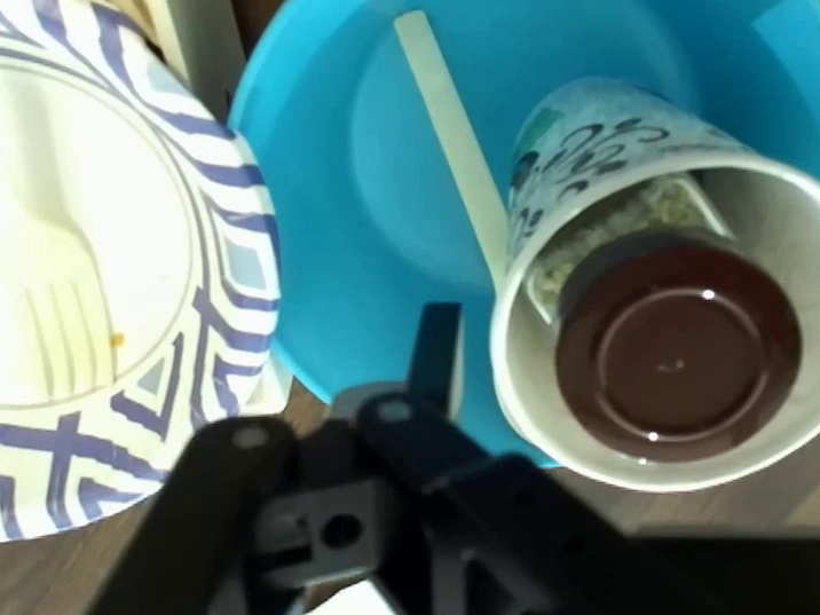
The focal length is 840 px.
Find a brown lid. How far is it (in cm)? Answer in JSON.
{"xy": [680, 329], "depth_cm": 14.6}
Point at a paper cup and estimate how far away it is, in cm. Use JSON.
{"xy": [609, 136], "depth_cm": 20.1}
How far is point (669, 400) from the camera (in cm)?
15.2
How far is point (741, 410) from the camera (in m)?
0.154
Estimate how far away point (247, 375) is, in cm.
22.5
